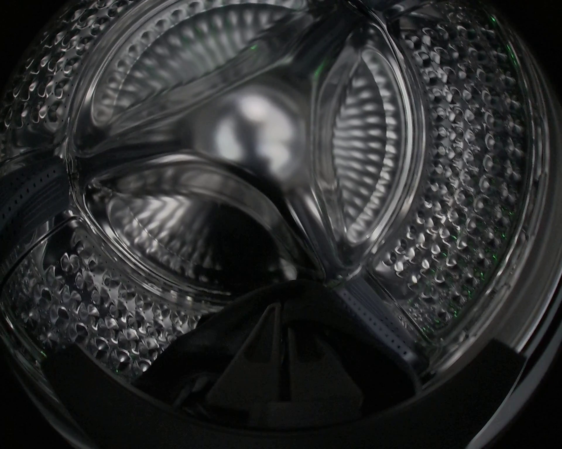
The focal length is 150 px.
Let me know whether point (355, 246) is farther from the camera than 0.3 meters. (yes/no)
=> no
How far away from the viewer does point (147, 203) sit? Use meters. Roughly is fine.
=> Approximately 0.13 meters.
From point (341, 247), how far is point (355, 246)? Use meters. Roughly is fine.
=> Around 0.03 meters.
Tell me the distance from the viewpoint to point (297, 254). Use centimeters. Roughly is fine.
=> Close to 20 centimeters.
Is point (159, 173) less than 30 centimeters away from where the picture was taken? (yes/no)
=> yes
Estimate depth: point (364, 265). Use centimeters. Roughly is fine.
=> Approximately 23 centimeters.
